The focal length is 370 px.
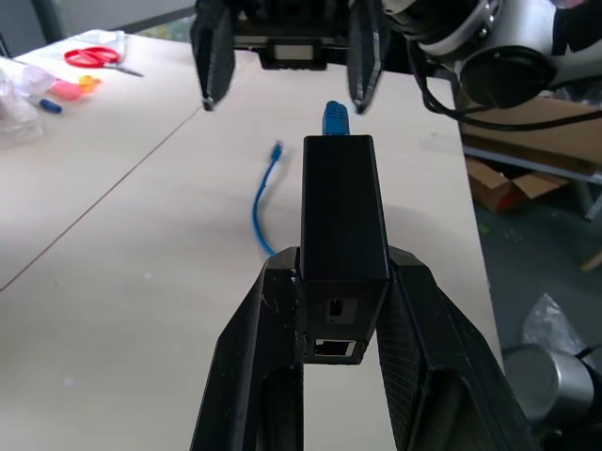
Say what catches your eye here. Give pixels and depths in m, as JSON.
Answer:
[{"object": "small black box", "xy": [342, 208], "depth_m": 0.086}]

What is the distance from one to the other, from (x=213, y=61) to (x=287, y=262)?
108mm

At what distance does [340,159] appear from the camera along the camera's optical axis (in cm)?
9.5

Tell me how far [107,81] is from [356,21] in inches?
21.33

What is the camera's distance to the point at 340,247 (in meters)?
0.080

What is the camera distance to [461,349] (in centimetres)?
6.2

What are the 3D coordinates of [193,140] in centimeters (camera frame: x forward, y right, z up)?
(45.7, -13.5, 10.7)

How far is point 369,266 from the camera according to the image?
7.7 centimetres

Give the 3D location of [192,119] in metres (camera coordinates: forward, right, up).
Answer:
(0.498, -0.149, 0.145)

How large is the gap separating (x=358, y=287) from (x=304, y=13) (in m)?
0.157

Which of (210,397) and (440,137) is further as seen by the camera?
(440,137)

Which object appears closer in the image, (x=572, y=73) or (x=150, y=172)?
(x=572, y=73)

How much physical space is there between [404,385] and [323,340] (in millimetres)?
28

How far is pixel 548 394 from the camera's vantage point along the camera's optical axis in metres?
0.343

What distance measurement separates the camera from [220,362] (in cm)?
6.3

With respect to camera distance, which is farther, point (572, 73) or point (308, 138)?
point (572, 73)

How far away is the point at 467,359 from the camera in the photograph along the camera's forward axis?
61 millimetres

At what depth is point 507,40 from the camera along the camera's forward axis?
23.7 centimetres
